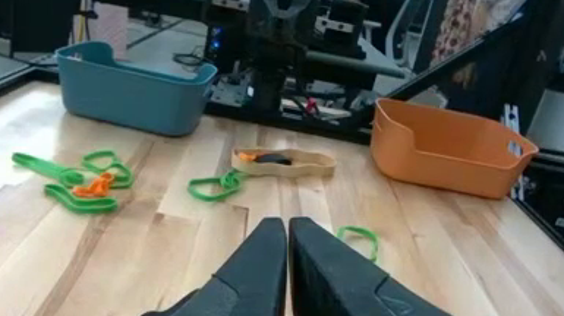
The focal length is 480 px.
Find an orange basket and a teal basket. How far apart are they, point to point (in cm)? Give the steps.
Orange basket: at (453, 161), depth ~ 61.2 cm
Teal basket: at (147, 100), depth ~ 60.4 cm
Offset across the image ~ 40.2 cm
Depth offset = 61.2 - 60.4 = 0.8 cm
Distance = sqrt(offset across the image**2 + depth offset**2) = sqrt(40.2**2 + 0.8**2) = 40.2 cm
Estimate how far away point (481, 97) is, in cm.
73.9
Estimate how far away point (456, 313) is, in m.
0.391
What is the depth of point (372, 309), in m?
0.064
